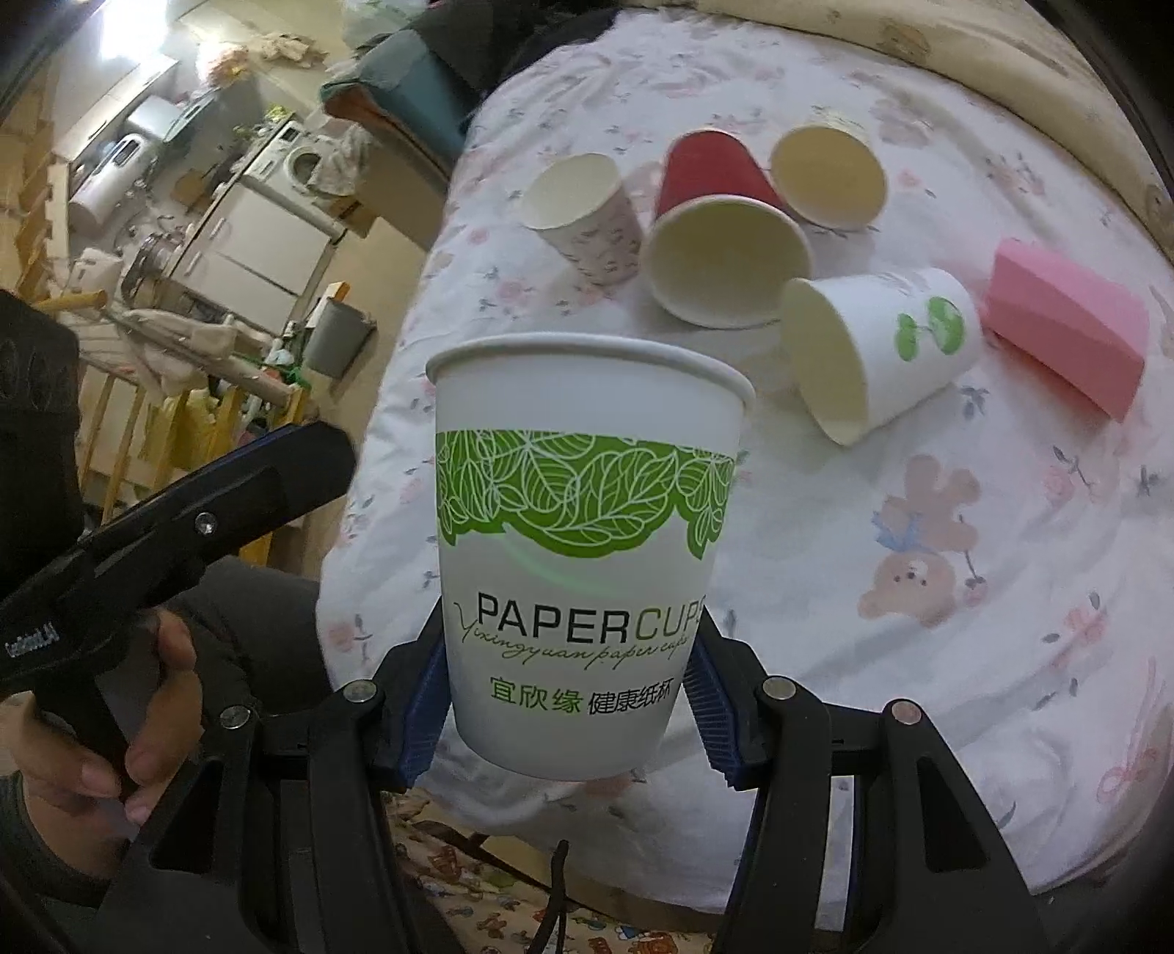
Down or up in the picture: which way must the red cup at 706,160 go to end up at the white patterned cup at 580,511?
Down
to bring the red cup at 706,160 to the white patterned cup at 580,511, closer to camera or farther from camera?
Closer
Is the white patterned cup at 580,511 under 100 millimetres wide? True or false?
True
